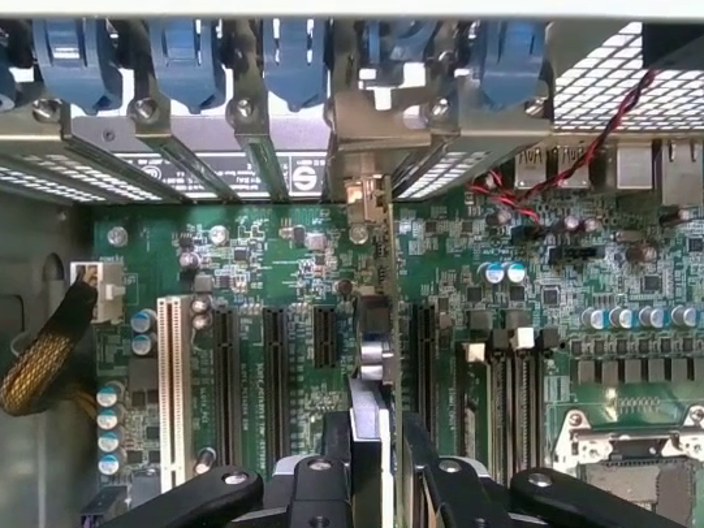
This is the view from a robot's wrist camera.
**Depth reading at point 111,63 in mm? Tell me briefly.**
95 mm from the camera.

**Distance of the gpu located at 368,441 from the lens in mm? Tell me briefly.**
126 mm or so.

**Quick one: depth of point 37,228 in mm? Tell me briefly.**
It's 179 mm away.

**Say how far point 337,129 is from the gpu located at 368,441. Report lengths in mm. Tell me briefly.**
approx 75 mm

